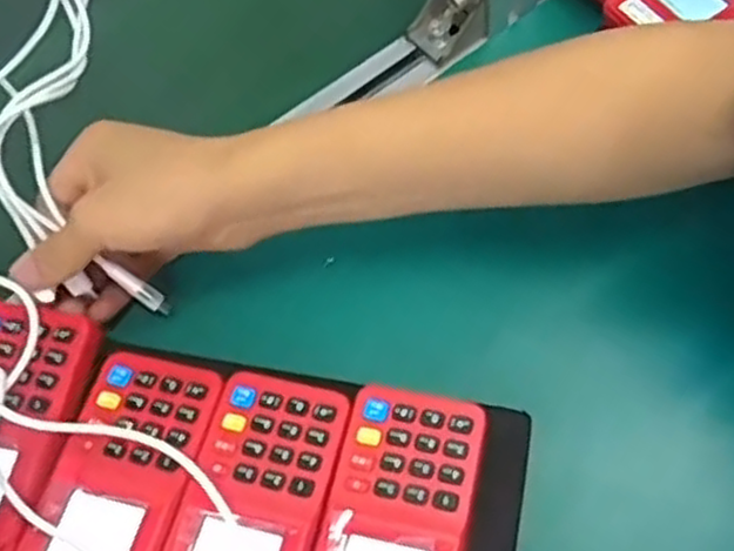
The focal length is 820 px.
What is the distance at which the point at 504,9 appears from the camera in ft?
1.590

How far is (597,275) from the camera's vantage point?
428 mm

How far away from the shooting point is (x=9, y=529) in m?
0.372

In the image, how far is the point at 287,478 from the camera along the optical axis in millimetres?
370

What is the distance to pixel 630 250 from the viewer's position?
1.364 feet

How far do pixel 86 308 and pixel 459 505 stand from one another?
20.9cm

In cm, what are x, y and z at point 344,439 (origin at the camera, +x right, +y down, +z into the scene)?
(-0.9, 7.2, 37.4)

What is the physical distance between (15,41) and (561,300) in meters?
0.330

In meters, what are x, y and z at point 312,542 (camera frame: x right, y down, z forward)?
(-0.021, 0.110, 0.357)

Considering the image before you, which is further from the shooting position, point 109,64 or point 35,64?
point 109,64

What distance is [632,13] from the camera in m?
0.442

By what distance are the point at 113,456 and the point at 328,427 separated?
96 millimetres

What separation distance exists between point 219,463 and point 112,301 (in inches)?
4.24

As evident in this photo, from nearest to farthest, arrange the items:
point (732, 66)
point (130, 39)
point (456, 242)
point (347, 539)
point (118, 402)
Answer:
1. point (732, 66)
2. point (347, 539)
3. point (118, 402)
4. point (456, 242)
5. point (130, 39)

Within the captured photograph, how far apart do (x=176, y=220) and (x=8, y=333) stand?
0.108 m

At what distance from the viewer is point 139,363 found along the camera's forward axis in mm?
405

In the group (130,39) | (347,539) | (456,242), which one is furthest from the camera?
(130,39)

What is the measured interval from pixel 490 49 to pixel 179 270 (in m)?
0.227

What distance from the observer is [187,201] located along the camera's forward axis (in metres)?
0.363

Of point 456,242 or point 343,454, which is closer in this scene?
point 343,454

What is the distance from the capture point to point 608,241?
416 millimetres

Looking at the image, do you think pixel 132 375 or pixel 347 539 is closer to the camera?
pixel 347 539

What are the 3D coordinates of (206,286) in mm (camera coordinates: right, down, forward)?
(-84, 4, 446)
